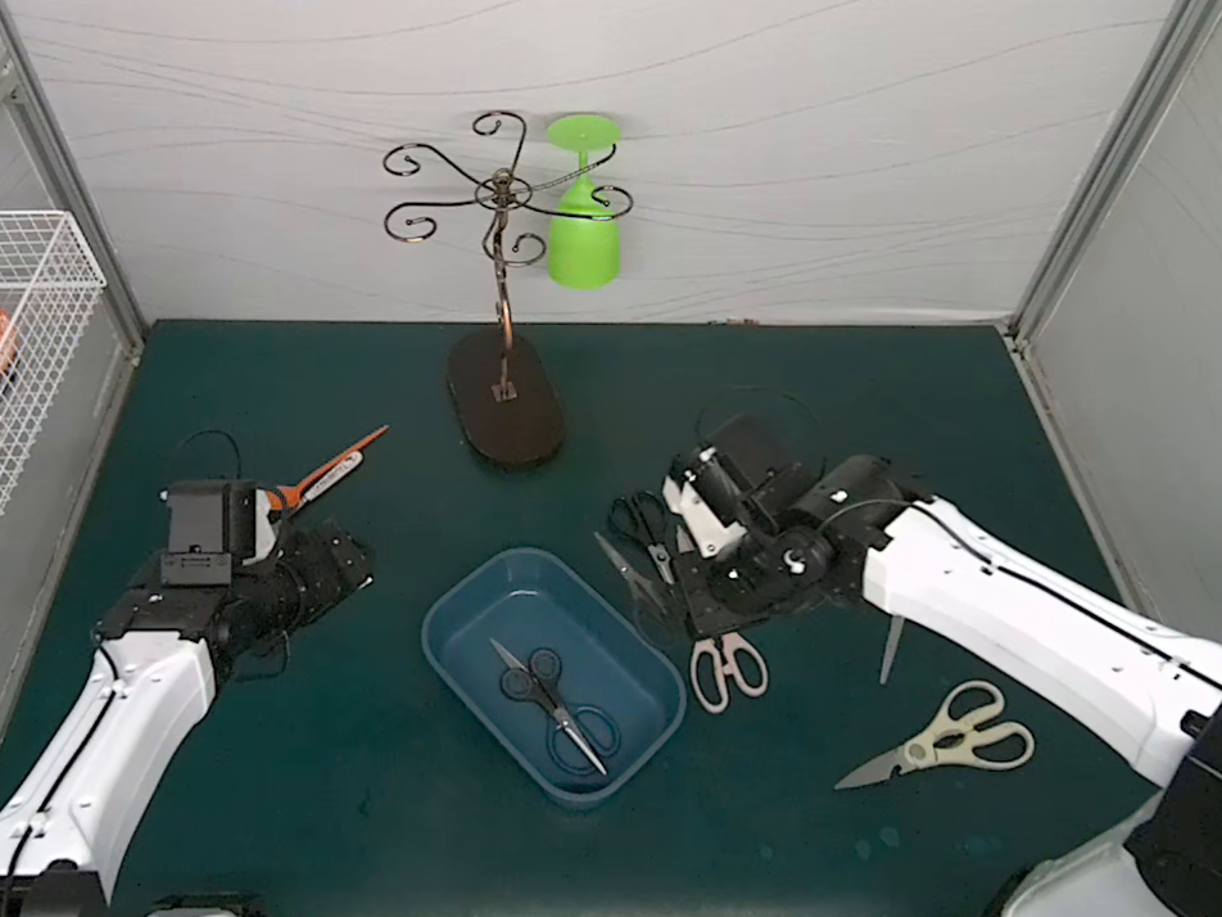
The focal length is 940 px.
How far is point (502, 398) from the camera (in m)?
1.146
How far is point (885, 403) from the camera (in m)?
1.153
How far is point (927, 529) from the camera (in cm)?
55.3
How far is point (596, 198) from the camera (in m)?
0.885
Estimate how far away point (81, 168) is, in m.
1.072
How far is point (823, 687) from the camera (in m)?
0.917
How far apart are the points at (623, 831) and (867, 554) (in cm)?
43.4
